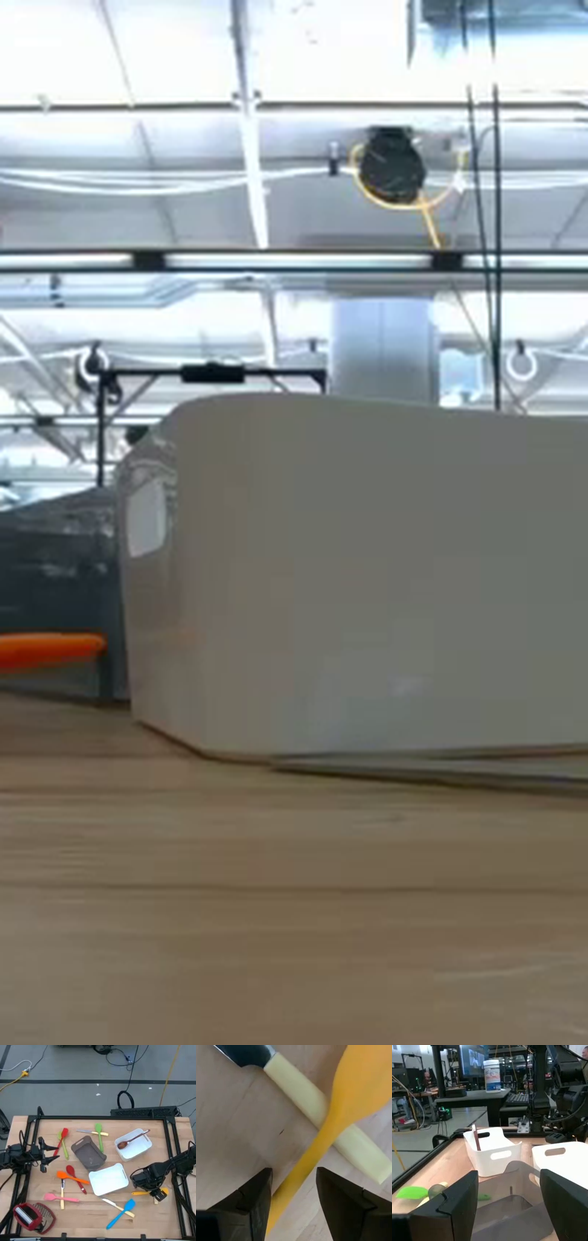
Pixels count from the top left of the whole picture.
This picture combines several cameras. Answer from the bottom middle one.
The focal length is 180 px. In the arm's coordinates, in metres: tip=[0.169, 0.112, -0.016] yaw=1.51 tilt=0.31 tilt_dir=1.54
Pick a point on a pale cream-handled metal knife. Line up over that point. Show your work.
Pale cream-handled metal knife: pixel (319, 1107)
Where the gripper would land: (291, 1173)
Error right in the picture ≈ 0.008 m
Error up in the picture ≈ 0.043 m
Picture right, in the arm's axes = (cos(yaw), sin(yaw)) = (cos(1.51), sin(1.51)) = (0.061, 0.998)
Picture up, in the arm's axes = (-sin(yaw), cos(yaw)) = (-0.998, 0.061)
Move = error right × picture right + error up × picture up = 0.008 × (0.061, 0.998) + 0.043 × (-0.998, 0.061) = (-0.042, 0.011) m
Target = tip + move = (0.169, 0.112) + (-0.042, 0.011) = (0.127, 0.123) m
Distance to move = √((-0.042)² + 0.011²) = 0.043 m
Lined up to begin with (within 0.02 m)? 0.043 ≥ 0.02, so no
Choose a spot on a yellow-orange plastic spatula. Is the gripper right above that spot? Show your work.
Yellow-orange plastic spatula: pixel (340, 1116)
Where the gripper would land: (291, 1173)
Error right in the picture ≈ 0.018 m
Error up in the picture ≈ 0.039 m
Picture right, in the arm's axes = (cos(yaw), sin(yaw)) = (cos(1.51), sin(1.51)) = (0.061, 0.998)
Picture up, in the arm's axes = (-sin(yaw), cos(yaw)) = (-0.998, 0.061)
Move = error right × picture right + error up × picture up = 0.018 × (0.061, 0.998) + 0.039 × (-0.998, 0.061) = (-0.038, 0.020) m
Target = tip + move = (0.169, 0.112) + (-0.038, 0.020) = (0.131, 0.132) m
Distance to move = √((-0.038)² + 0.020²) = 0.043 m
Lined up (within 0.02 m)? 0.043 ≥ 0.02, so no
